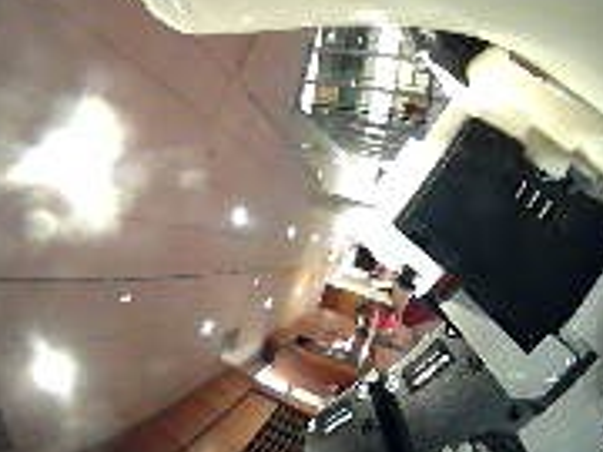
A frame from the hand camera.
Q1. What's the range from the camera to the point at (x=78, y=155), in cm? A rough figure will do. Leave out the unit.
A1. 153

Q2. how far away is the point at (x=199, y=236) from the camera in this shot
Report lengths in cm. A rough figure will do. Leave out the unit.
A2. 294

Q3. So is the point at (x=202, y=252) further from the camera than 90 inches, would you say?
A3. yes

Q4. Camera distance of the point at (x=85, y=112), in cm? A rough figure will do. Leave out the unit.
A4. 147

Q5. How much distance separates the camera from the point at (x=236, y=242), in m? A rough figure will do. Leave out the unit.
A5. 3.58

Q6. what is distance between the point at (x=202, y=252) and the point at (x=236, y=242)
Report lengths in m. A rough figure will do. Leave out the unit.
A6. 0.61

